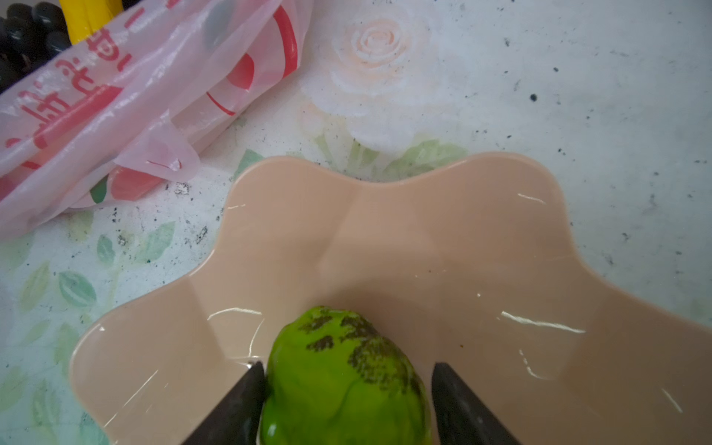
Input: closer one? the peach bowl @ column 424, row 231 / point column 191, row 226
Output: The peach bowl @ column 424, row 231
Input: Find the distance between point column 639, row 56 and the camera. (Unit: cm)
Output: 15.7 centimeters
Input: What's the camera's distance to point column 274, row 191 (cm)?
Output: 10.4 centimeters
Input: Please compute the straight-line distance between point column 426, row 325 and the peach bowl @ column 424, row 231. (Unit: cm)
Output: 5.1 centimeters
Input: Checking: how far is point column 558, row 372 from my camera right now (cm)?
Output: 11.4 centimeters
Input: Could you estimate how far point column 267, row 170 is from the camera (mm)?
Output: 99 millimeters
